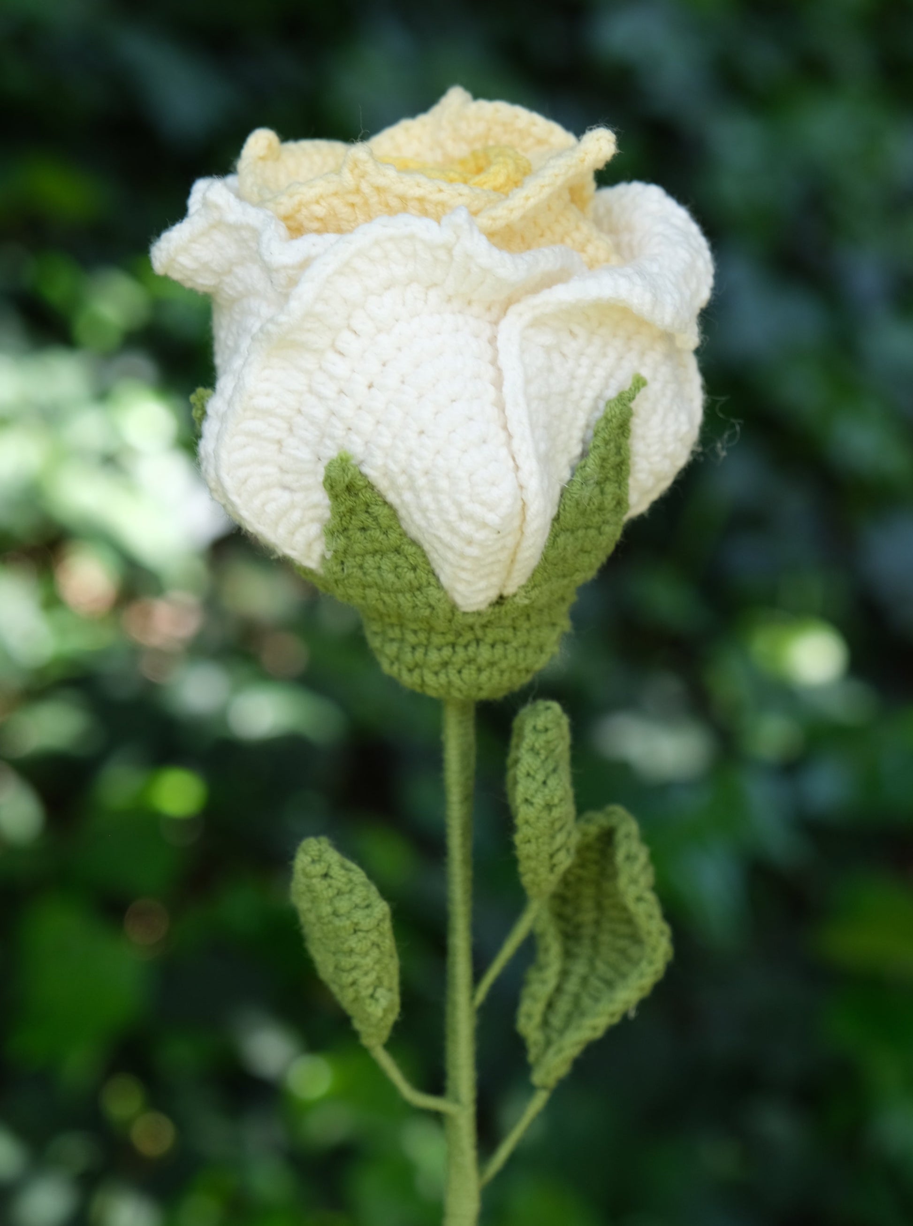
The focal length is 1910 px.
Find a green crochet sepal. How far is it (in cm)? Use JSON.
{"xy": [428, 608], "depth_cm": 28.8}
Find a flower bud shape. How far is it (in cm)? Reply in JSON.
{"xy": [441, 333], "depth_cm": 27.8}
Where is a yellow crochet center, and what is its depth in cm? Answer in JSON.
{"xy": [475, 168], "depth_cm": 30.7}
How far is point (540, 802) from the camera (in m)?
0.292
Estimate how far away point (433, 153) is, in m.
0.319
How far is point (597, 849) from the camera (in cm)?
32.0
